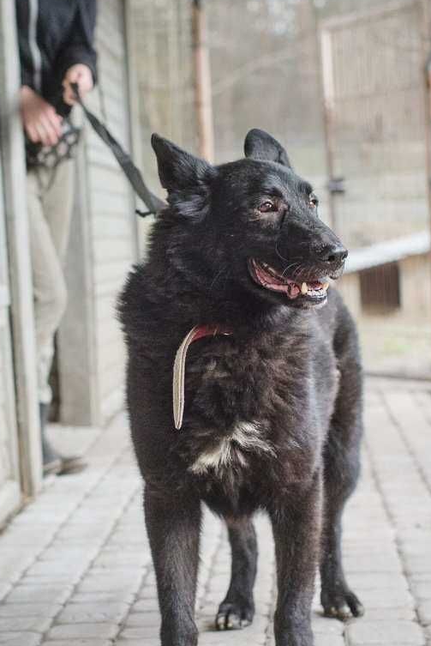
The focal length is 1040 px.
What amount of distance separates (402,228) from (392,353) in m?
1.19

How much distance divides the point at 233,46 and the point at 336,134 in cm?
754

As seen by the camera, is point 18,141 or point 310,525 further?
point 18,141

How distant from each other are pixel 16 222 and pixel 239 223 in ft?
7.68

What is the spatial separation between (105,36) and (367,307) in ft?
11.8

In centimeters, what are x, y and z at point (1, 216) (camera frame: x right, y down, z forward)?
(-98, -49, 480)

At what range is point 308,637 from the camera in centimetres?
273

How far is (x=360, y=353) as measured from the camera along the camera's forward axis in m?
3.68

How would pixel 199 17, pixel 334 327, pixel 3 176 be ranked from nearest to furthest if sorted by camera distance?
pixel 334 327 → pixel 3 176 → pixel 199 17

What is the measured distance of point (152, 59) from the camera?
9597 millimetres

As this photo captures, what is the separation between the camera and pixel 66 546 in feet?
13.7

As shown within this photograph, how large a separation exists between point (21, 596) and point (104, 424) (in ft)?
11.0

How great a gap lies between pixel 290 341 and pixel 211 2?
275 inches

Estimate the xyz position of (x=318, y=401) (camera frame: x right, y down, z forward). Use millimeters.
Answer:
(294, 225, 2968)

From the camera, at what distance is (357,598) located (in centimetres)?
338

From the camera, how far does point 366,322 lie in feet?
32.3

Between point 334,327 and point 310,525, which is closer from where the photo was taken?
point 310,525

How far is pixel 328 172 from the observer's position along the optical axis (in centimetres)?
945

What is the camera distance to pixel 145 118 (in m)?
9.78

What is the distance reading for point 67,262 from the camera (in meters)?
6.73

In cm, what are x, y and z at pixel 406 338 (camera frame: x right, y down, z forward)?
(183, 15, 994)

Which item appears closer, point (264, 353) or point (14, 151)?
point (264, 353)

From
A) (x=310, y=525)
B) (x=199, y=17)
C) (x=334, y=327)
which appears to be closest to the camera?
(x=310, y=525)
